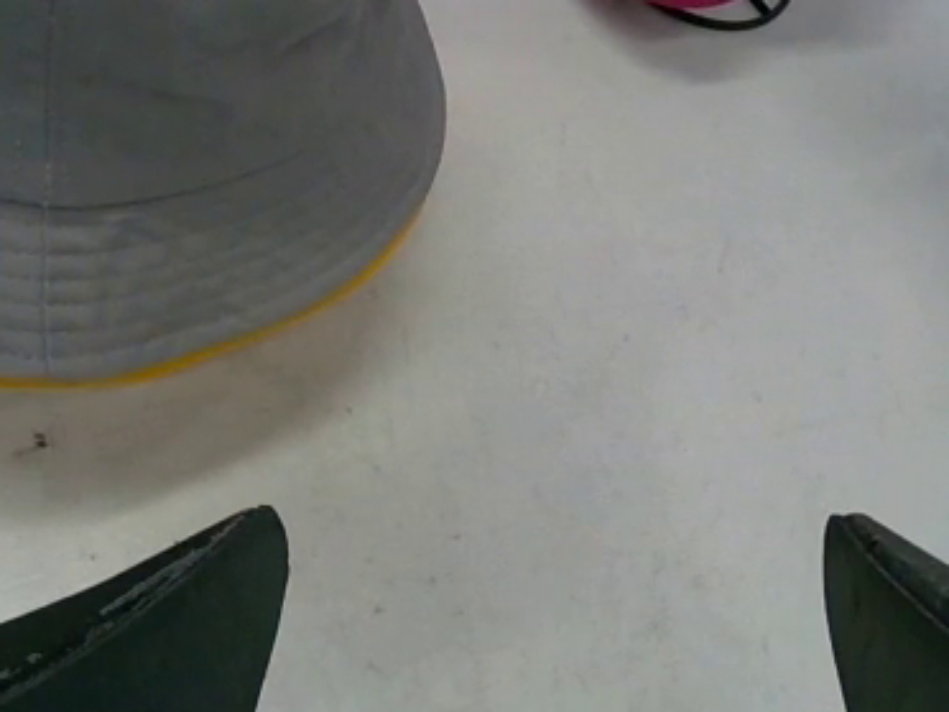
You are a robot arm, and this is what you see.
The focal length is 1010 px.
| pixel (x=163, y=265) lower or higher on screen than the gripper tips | higher |
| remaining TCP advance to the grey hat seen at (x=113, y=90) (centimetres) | 10.8 |
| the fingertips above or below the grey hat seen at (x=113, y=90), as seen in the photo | below |
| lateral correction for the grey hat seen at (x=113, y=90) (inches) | 3.9 to the left |
